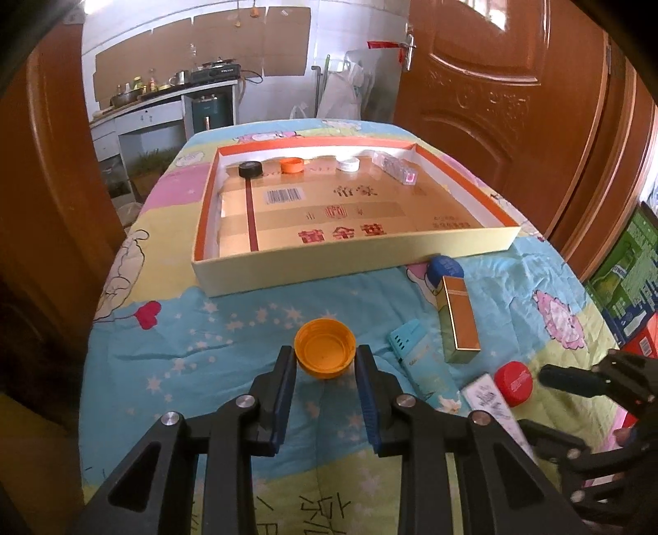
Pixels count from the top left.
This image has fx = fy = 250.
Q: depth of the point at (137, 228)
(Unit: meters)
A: I'd estimate 0.200 m.
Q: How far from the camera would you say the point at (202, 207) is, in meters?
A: 0.173 m.
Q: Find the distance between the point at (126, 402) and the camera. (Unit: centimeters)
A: 10.1 cm from the camera.
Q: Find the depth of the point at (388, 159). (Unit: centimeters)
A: Roughly 29.6 cm.
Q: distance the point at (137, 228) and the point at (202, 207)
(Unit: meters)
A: Somewhere around 0.100 m.
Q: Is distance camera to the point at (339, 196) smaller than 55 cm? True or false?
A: true
